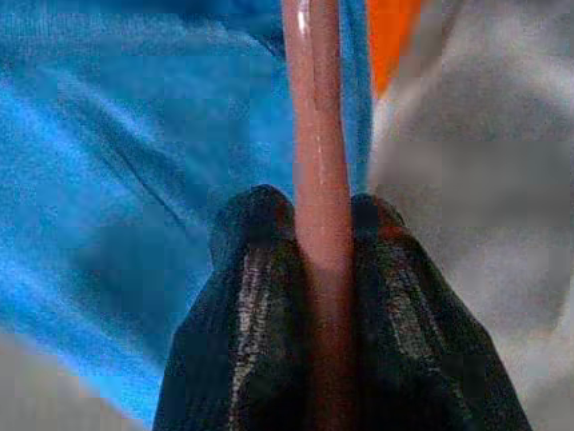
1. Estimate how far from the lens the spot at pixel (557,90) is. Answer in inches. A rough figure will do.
That's 35 in.
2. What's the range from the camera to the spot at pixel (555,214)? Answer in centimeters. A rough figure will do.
It's about 81 cm away.
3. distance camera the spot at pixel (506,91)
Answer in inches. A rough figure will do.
The camera is 35 in from the spot at pixel (506,91).
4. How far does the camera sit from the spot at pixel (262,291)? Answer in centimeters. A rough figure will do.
Its depth is about 6 cm.
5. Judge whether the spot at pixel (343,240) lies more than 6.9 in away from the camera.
No.
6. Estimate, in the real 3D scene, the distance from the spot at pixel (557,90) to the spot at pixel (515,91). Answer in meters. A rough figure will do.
Looks like 0.06 m.
